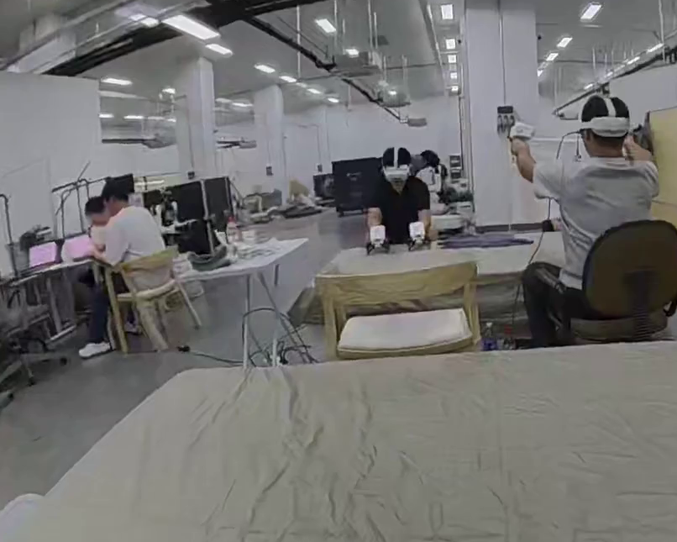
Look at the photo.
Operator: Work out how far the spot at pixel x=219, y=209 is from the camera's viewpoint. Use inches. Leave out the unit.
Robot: 285.0
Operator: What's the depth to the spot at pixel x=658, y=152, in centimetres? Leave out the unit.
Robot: 269.9
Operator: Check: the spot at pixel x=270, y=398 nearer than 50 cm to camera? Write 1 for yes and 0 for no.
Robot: 0
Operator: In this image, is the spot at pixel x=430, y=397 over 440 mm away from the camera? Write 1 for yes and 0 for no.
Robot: 1
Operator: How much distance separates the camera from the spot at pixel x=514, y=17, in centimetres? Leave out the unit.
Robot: 596.9
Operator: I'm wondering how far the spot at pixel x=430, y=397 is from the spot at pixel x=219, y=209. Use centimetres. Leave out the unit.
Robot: 661.0
